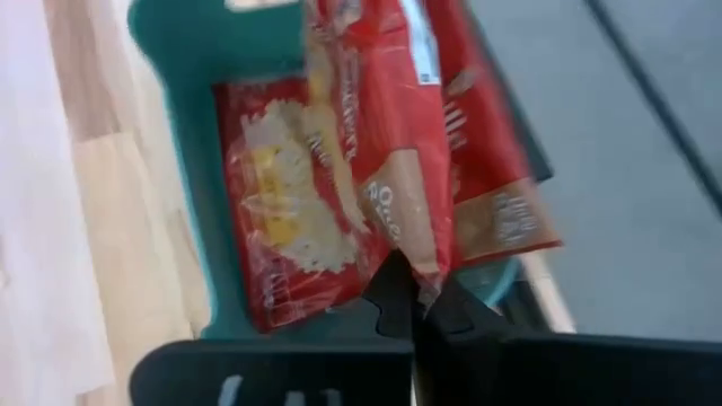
(1) Along the camera's viewing axis, how much farther is pixel (527,91) than pixel (397,238)? In cm, please. Round it.
Solution: 124
(2) please estimate depth for pixel (257,221)
In cm, please. Round it.
Solution: 21
(3) Check whether the distance from the camera to pixel (549,87) is below 200 cm.
Solution: yes
(4) Where along the depth axis is pixel (284,167), counting from the camera? In cm, please. Round it.
Solution: 22
(5) So how far away from us is pixel (222,55) in this picture? In cm, please. Round it.
Solution: 22
(6) Depth of pixel (299,55) from the viewer? In cm, please. Round it.
Solution: 24
(7) Not the pixel distance, the real one: how far is pixel (257,221) from pixel (527,91)? In cm, please. Round it.
Solution: 137
